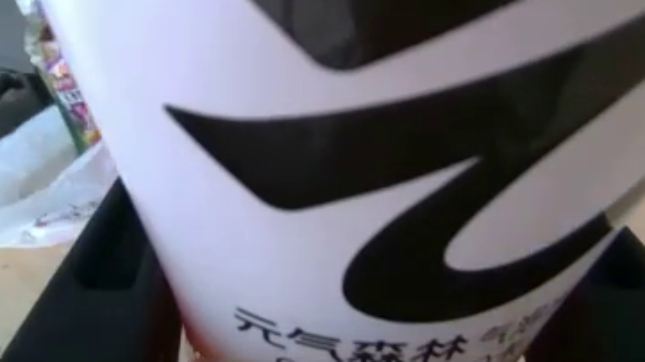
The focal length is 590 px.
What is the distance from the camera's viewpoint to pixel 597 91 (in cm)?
4.8

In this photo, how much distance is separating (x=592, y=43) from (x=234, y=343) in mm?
57

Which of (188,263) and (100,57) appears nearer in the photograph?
(100,57)

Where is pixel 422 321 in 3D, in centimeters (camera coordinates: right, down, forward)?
(1.1, 1.6, 6.8)

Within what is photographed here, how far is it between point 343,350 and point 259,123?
0.117 ft

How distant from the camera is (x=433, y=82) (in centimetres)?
4.4

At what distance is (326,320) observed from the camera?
6.8 centimetres

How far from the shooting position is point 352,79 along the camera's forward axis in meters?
0.04

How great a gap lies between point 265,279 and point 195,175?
16 millimetres

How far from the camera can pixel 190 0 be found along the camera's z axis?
41mm

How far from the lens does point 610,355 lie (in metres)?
0.07

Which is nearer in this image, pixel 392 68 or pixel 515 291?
pixel 392 68

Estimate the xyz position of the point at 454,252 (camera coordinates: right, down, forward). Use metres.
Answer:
(0.013, 0.007, 0.060)

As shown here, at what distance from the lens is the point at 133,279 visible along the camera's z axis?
0.283 ft

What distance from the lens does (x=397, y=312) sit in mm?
66

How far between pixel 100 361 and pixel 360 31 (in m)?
0.05

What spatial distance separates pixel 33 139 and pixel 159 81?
74.9 cm

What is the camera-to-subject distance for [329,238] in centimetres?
5.8

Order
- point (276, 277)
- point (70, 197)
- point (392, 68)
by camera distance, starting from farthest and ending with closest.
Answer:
point (70, 197)
point (276, 277)
point (392, 68)

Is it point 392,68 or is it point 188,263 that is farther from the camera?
point 188,263

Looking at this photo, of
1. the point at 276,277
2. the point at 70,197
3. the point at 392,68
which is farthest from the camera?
the point at 70,197

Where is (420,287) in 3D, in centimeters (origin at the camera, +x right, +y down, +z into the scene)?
(1.0, 1.1, 6.3)
